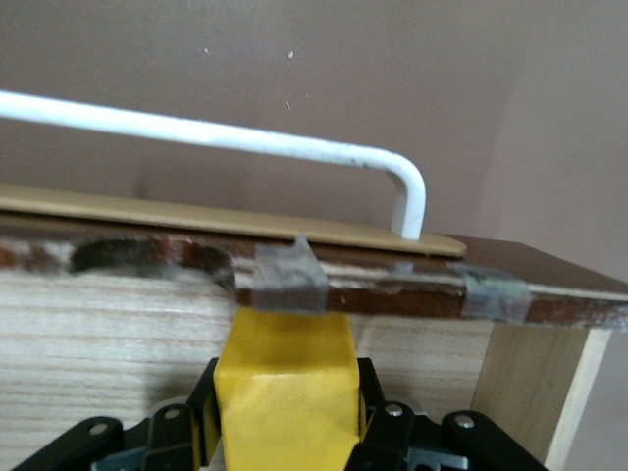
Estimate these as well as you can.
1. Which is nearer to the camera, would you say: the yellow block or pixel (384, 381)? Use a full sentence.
The yellow block and pixel (384, 381) differ in depth, and the closer of them is the yellow block.
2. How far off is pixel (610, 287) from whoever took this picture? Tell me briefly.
The scene depth at pixel (610, 287) is 121 mm.
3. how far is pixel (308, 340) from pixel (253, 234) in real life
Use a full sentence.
The direct distance between pixel (253, 234) and pixel (308, 340) works out to 48 mm.
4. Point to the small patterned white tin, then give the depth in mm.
I don't see any small patterned white tin in this image.
